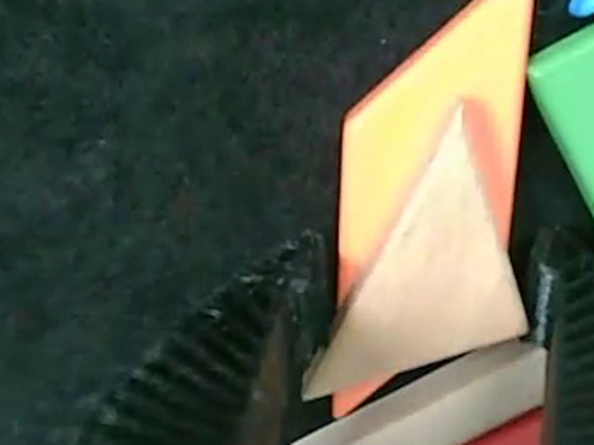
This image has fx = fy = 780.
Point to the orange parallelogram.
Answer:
(439,74)
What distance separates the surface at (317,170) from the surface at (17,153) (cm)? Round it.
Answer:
~5 cm
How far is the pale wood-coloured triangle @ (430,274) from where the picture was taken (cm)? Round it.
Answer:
~11 cm
